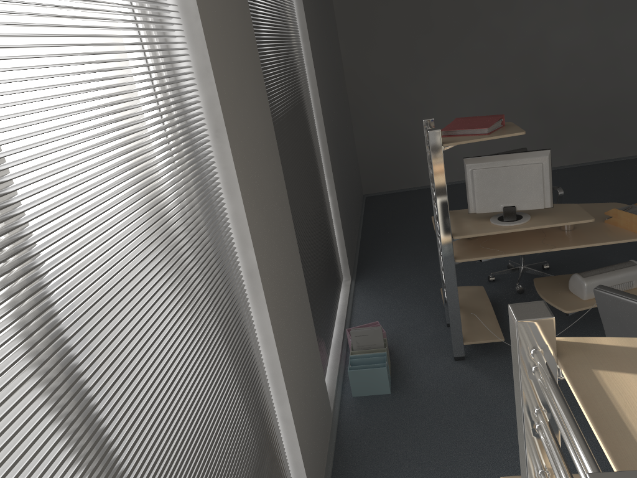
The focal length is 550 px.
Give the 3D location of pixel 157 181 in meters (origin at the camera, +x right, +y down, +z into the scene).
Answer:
(-0.46, -0.16, 1.58)

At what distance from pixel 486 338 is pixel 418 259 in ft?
6.25

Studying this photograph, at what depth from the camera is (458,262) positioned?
3.55 m

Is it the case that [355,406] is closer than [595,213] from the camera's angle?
Yes

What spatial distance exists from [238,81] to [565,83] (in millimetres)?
6339

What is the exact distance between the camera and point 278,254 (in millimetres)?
2554

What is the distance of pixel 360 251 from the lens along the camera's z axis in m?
6.00

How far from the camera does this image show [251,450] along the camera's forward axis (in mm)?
2007

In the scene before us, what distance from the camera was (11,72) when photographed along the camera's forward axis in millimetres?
1187

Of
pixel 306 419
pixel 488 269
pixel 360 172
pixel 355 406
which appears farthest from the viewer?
pixel 360 172

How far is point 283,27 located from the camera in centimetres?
382

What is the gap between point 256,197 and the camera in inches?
90.6

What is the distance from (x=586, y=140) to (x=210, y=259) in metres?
7.07

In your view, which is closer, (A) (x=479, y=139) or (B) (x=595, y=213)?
(A) (x=479, y=139)

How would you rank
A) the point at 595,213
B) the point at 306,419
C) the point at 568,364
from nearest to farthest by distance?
the point at 568,364 → the point at 306,419 → the point at 595,213

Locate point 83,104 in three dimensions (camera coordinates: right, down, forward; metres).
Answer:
(-0.62, -0.35, 1.44)

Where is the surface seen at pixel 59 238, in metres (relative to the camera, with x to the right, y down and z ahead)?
(-0.51, 0.00, 1.08)

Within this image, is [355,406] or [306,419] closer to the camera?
[306,419]

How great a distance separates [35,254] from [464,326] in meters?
3.30

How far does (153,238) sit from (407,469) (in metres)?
2.05

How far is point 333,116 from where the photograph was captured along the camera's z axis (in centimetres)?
552

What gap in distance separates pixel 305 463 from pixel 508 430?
47.4 inches

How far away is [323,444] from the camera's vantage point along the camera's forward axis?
297cm
